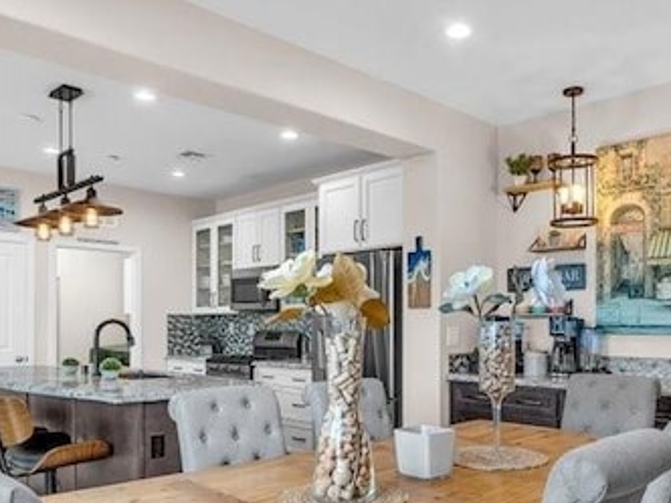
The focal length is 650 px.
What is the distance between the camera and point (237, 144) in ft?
17.8

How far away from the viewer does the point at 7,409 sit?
323cm

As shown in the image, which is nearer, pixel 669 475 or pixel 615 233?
pixel 669 475

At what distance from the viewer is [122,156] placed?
5.84 metres

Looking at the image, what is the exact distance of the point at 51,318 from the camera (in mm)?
6406

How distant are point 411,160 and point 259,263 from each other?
8.11 feet

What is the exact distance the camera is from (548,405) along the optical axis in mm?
3631

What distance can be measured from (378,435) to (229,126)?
2.86 metres

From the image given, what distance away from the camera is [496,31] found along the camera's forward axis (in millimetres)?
3353

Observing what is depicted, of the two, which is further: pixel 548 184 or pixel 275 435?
pixel 548 184

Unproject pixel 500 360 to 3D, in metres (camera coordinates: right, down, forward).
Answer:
(0.58, 0.38, 2.22)

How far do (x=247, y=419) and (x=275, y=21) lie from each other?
1.89 meters

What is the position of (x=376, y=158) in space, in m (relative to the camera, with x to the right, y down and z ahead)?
(0.37, -0.78, 5.82)

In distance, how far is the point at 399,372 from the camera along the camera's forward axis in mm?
4382

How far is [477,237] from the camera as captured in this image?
4.48 metres

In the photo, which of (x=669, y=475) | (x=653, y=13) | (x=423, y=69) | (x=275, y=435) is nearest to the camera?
(x=669, y=475)

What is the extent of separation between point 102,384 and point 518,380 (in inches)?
95.8

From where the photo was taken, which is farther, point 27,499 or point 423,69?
point 423,69

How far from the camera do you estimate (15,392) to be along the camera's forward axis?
4292 millimetres

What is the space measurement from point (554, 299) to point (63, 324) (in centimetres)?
782

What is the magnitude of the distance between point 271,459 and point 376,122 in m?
2.24

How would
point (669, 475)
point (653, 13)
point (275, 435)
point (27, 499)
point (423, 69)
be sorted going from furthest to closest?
1. point (423, 69)
2. point (653, 13)
3. point (275, 435)
4. point (669, 475)
5. point (27, 499)

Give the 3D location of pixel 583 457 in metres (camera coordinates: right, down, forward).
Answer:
(0.45, 0.37, 1.12)
